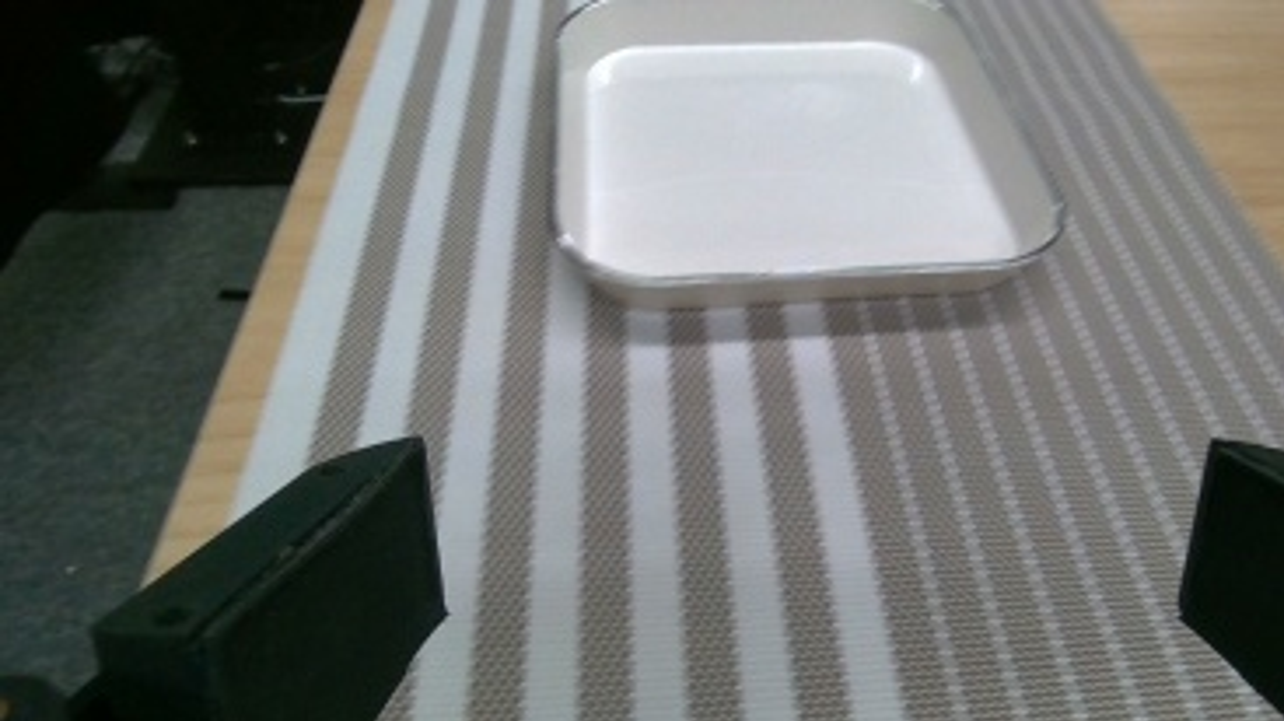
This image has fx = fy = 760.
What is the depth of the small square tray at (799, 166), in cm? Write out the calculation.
Actual span ≈ 15.1 cm
Opposite edges: (558, 154), (1033, 154)
Apparent span = 1033 − 558 = 475 px
Distance from the camera = focal length × actual span ÷ apparent span = 760 × 15.1 ÷ 475 = 24.2 cm
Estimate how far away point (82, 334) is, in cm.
99.0
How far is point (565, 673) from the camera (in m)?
0.16
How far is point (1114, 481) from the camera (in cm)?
19.3
